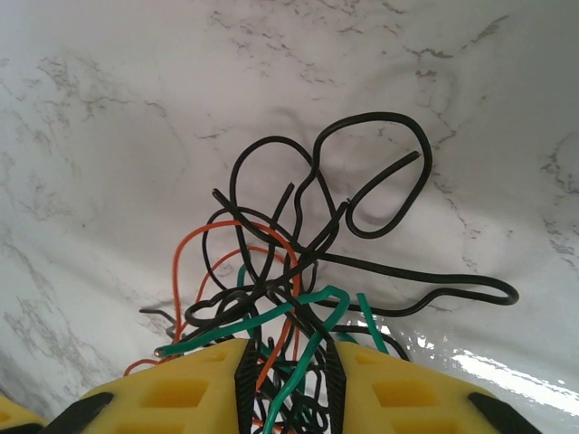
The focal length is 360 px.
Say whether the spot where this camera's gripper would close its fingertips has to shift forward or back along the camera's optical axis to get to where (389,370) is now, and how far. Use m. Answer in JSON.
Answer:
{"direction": "back", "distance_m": 0.021}

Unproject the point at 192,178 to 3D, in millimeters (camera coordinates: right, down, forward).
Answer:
(-53, -22, 193)

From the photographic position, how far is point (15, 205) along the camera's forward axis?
1.027 ft

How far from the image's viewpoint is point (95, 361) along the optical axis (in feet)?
0.965

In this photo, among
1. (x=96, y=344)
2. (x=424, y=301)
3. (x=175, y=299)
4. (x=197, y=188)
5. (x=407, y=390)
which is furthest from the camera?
(x=96, y=344)

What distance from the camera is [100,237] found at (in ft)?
0.826

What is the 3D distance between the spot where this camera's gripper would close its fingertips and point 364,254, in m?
0.068

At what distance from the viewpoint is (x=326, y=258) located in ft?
0.508

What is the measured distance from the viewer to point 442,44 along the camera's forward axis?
4.69 inches

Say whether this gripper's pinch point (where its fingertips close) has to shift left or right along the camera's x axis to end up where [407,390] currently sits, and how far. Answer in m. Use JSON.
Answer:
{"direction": "right", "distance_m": 0.023}

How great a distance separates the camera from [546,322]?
12.0 centimetres

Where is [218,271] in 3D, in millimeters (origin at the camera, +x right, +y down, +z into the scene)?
(-39, 29, 197)

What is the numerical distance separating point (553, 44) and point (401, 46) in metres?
0.045

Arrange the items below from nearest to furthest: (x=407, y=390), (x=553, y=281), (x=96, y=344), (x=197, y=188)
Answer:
(x=407, y=390)
(x=553, y=281)
(x=197, y=188)
(x=96, y=344)

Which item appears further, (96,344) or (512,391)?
(96,344)

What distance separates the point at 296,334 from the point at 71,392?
0.932 ft

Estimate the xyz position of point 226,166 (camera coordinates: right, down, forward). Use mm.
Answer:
(-32, -27, 179)

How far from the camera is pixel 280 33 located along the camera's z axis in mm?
149

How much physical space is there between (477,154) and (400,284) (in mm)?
57

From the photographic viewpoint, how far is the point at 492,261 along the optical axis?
0.125 metres

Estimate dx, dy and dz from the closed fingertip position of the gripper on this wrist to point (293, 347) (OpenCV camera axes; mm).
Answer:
(2, 28, 85)

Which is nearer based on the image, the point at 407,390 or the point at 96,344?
the point at 407,390

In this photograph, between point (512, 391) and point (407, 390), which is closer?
point (407, 390)

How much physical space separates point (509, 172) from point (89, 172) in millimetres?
245

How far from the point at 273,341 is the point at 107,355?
0.572ft

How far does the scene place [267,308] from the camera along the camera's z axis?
0.602 feet

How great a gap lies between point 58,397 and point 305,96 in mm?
385
